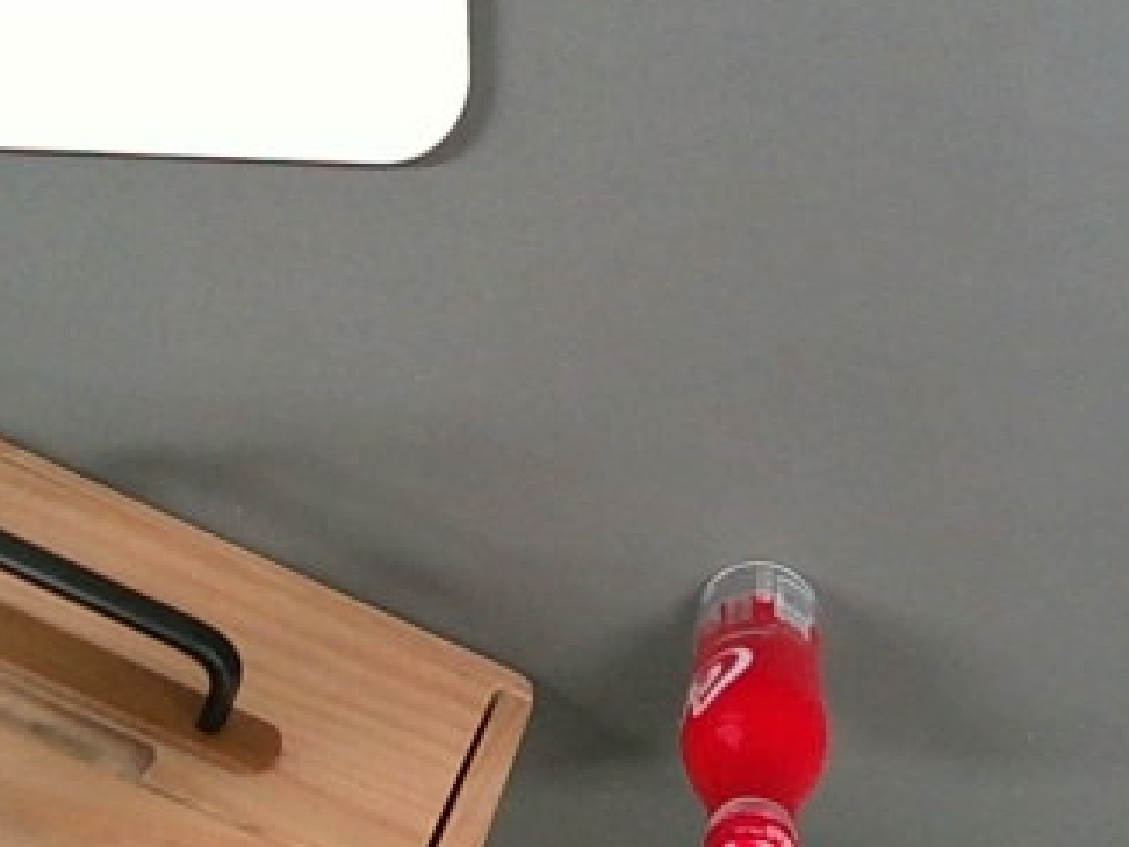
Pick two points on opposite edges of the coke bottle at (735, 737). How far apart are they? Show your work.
Real size: about 5.3 cm
Edges: (681, 737), (831, 737)
Size in the image = 831 - 681 = 150 px
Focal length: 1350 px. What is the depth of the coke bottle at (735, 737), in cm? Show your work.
Distance = focal length * real size / size in the image = 1350 * 5.3 / 150 = 47.7 cm
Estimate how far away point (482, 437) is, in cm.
55.0
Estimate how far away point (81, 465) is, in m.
0.556
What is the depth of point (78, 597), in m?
0.428
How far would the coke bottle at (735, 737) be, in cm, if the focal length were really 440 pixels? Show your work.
Distance = focal length * real size / size in the image = 440 * 5.3 / 150 = 15.5 cm
